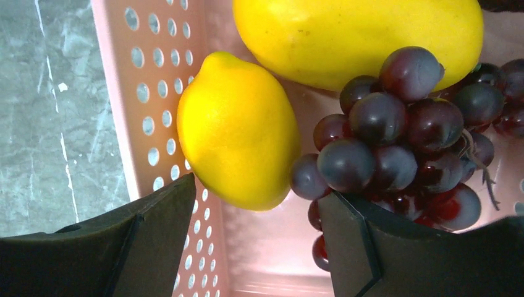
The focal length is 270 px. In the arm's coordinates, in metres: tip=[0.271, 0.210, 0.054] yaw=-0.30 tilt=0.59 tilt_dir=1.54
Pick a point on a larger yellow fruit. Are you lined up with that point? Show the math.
Larger yellow fruit: at (322, 41)
Where the gripper would land: (256, 180)
Offset right in the picture: about 0.032 m
Offset up in the picture: about 0.072 m
Picture right, in the arm's axes = (cos(yaw), sin(yaw)) = (cos(-0.30), sin(-0.30)) = (0.955, -0.296)
Picture up, in the arm's axes = (-sin(yaw), cos(yaw)) = (0.296, 0.955)
Move = offset right * picture right + offset up * picture up = 0.032 * (0.955, -0.296) + 0.072 * (0.296, 0.955) = (0.052, 0.059) m
Goal = tip + move = (0.271, 0.210) + (0.052, 0.059) = (0.323, 0.269) m
Distance to move = sqrt(0.052^2 + 0.059^2) = 0.079 m
Lined up (within 0.02 m)? 0.079 >= 0.02, so no
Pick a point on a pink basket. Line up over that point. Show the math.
Pink basket: at (246, 258)
Where the gripper would land: (256, 180)
Offset right in the picture: about -0.020 m
Offset up in the picture: about -0.091 m
Picture right, in the arm's axes = (cos(yaw), sin(yaw)) = (cos(-0.30), sin(-0.30)) = (0.955, -0.296)
Picture up, in the arm's axes = (-sin(yaw), cos(yaw)) = (0.296, 0.955)
Move = offset right * picture right + offset up * picture up = -0.020 * (0.955, -0.296) + (-0.091) * (0.296, 0.955) = (-0.046, -0.081) m
Goal = tip + move = (0.271, 0.210) + (-0.046, -0.081) = (0.225, 0.129) m
Distance to move = sqrt((-0.046)^2 + (-0.081)^2) = 0.093 m
Already lined up (within 0.02 m)? 0.093 >= 0.02, so no
